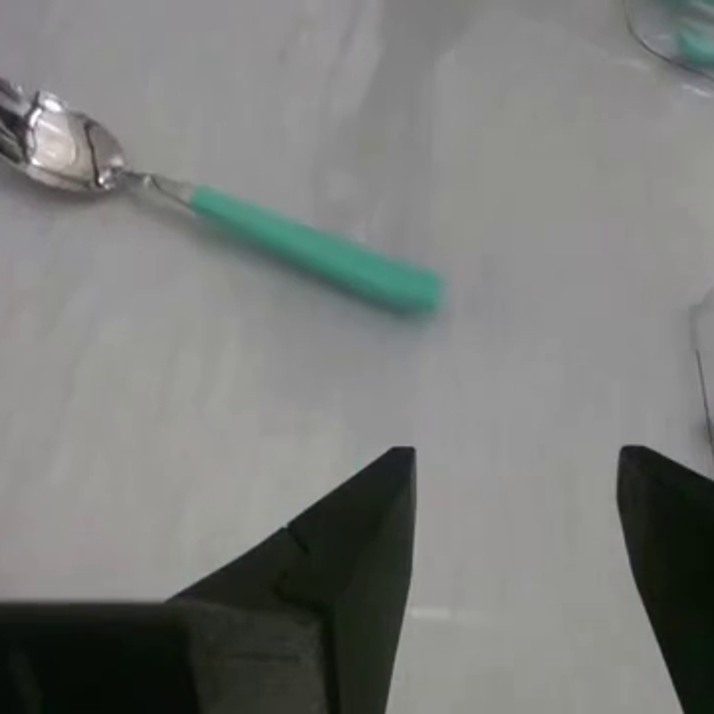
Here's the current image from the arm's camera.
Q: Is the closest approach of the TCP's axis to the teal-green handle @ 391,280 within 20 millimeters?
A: No
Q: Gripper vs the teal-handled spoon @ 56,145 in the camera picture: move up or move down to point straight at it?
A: Up
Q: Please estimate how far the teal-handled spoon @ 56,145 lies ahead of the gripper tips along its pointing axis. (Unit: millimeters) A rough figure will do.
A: 160 millimeters
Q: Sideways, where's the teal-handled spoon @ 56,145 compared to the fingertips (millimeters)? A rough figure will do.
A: Left 163 millimeters
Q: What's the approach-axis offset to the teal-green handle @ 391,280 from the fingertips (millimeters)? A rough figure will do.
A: 172 millimeters
